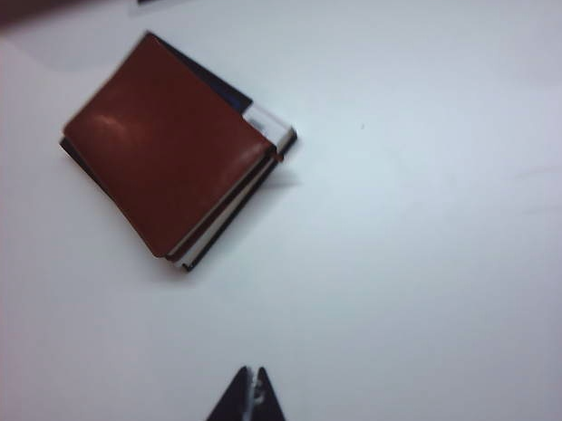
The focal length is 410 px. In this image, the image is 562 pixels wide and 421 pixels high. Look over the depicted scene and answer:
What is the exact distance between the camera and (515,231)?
32.2cm

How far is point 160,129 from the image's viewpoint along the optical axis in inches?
16.63

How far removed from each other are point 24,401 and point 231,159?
345 millimetres

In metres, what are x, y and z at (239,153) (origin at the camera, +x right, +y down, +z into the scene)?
(-0.038, -0.053, 0.381)

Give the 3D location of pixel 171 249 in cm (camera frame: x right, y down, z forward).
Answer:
(-9.9, 3.6, 37.8)

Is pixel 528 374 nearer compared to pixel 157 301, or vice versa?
pixel 528 374

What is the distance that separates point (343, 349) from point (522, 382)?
0.131 meters

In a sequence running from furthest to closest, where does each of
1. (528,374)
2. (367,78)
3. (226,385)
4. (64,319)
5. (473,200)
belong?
(64,319) > (367,78) > (226,385) > (473,200) > (528,374)

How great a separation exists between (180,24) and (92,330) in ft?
1.231

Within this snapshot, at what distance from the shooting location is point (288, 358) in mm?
358

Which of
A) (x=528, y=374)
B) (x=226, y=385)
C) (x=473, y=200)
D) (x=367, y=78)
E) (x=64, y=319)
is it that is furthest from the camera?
(x=64, y=319)

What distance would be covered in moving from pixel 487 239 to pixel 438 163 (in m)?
0.076

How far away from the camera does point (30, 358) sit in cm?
45.8

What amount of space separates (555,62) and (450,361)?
10.33 inches

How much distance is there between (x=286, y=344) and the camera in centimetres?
36.2

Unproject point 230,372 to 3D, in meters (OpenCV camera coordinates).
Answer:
(-0.045, 0.146, 0.373)

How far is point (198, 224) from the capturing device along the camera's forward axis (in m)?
0.380

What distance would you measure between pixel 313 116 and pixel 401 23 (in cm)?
12.5

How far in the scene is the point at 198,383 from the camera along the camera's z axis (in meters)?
0.381

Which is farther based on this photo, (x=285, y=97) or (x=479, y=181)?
(x=285, y=97)

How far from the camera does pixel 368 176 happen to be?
1.238 ft

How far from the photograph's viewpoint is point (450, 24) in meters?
0.387

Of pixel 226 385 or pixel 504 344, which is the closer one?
pixel 504 344
